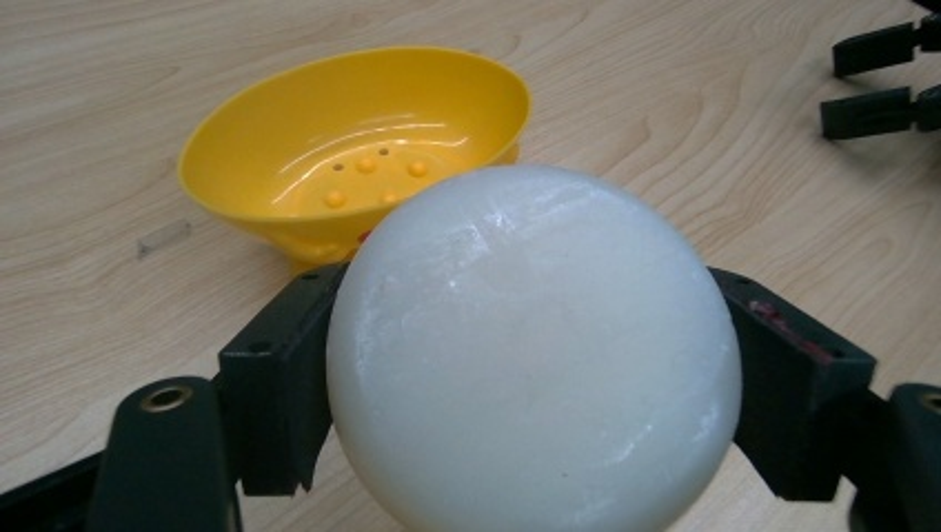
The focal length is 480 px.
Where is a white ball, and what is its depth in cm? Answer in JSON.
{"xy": [533, 377], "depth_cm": 6.7}
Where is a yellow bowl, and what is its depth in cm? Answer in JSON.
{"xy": [371, 123], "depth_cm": 19.9}
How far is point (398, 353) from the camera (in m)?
0.069
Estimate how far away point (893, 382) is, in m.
0.205
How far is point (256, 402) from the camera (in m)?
0.065
